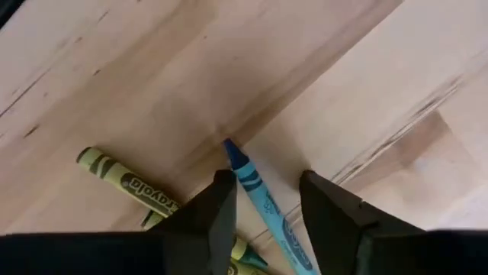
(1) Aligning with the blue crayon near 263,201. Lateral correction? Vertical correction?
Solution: 4mm to the left and 4mm down
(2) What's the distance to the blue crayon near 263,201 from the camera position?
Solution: ~101mm
